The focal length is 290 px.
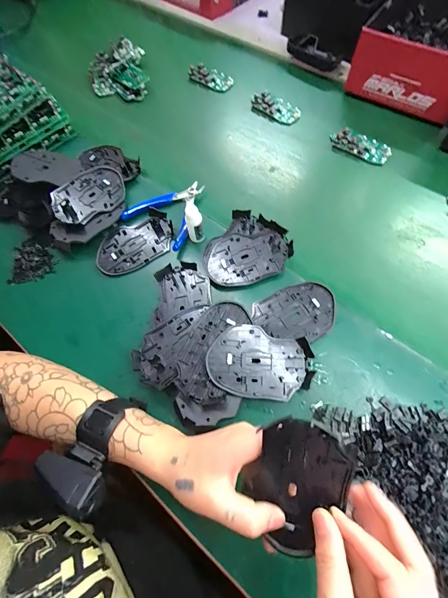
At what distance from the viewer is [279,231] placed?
15.62 inches

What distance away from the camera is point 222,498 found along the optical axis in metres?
0.220

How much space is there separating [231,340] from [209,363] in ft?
0.114

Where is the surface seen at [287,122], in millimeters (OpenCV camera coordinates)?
(114, -318, 522)

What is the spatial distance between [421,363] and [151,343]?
1.030 feet

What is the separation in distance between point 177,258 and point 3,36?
0.696m

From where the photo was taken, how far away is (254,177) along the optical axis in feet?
1.558

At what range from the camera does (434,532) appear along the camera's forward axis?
0.869 ft

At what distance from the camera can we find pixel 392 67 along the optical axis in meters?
0.468

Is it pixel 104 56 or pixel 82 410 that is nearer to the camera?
pixel 82 410

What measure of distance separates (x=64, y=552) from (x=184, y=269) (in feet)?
1.000

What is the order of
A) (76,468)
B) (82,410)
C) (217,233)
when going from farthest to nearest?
1. (217,233)
2. (82,410)
3. (76,468)

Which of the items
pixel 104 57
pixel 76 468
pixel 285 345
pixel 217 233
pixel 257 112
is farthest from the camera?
pixel 104 57

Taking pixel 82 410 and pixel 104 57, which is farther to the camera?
pixel 104 57

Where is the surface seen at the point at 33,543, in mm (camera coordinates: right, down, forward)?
(-152, 194, 231)

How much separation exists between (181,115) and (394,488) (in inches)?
28.76

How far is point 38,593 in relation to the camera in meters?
0.216

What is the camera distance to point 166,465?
25.3 centimetres

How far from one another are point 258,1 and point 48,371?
90.0 centimetres

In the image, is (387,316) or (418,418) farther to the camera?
(387,316)

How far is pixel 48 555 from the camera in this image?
0.231 meters

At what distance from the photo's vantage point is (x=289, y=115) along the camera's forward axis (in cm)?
52.6

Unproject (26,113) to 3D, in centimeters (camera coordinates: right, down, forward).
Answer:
(-32.5, -30.4, 47.6)
